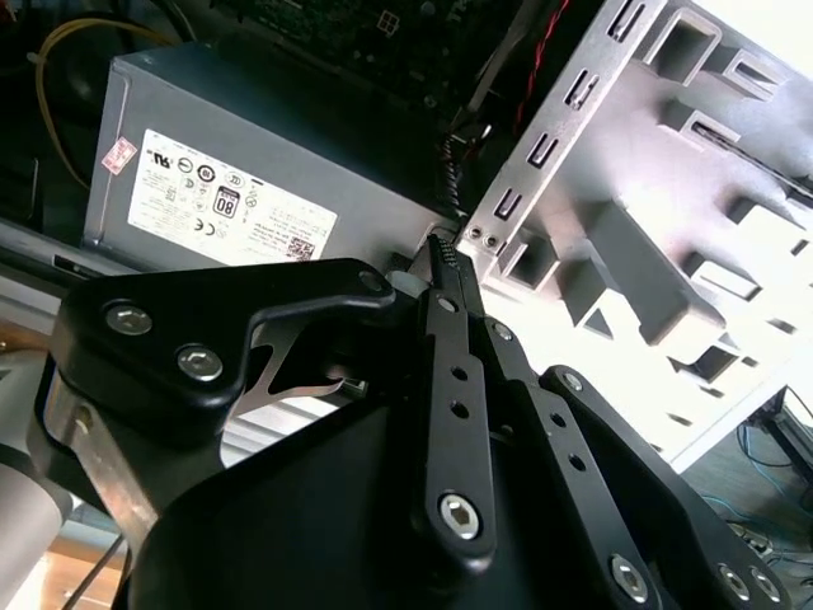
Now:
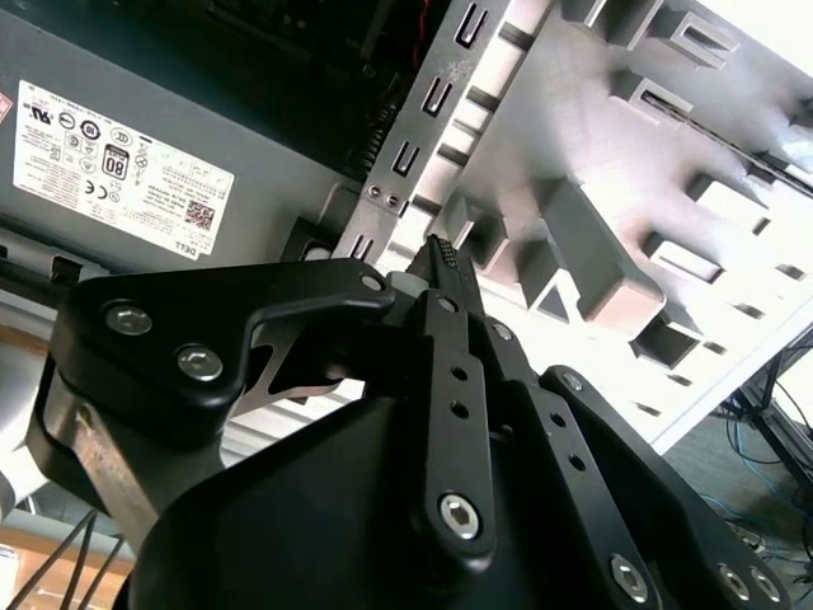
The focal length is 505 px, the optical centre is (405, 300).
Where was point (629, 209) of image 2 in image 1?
[672, 230]
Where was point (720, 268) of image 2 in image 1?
[758, 287]
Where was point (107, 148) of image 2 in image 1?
[220, 189]
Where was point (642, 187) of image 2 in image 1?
[685, 210]
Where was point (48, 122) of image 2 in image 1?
[168, 166]
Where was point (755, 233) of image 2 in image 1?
[793, 253]
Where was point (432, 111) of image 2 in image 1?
[537, 163]
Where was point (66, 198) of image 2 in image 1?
[176, 235]
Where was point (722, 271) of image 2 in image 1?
[759, 289]
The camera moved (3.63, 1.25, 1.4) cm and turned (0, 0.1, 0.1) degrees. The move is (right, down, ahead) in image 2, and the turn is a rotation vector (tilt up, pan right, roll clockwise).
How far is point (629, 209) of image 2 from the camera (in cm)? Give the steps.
Same point in image 1: (672, 230)
Lens distortion: small
Without the rotation = (672, 230) rotated by (0, -0.1, -0.1) degrees = (671, 230)
Disparity in x = 671 - 629 = 42 px
Pixels from centre = 671 - 405 = 266 px
Depth = (focal length * move right - pixels from centre * move ahead) / disparity = (505 * 3.63 - 266 * 1.4) / 42 = (1833.15 - 372.4) / 42 = 1460.75 / 42 = 34.8 cm
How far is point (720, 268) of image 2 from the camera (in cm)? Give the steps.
Same point in image 1: (758, 287)
Lens distortion: small
Without the rotation = (758, 287) rotated by (0, -0.1, -0.1) degrees = (757, 286)
Disparity in x = 757 - 720 = 37 px
Pixels from centre = 757 - 405 = 352 px
Depth = (focal length * move right - pixels from centre * move ahead) / disparity = (505 * 3.63 - 352 * 1.4) / 37 = (1833.15 - 492.8) / 37 = 1340.35 / 37 = 36.2 cm
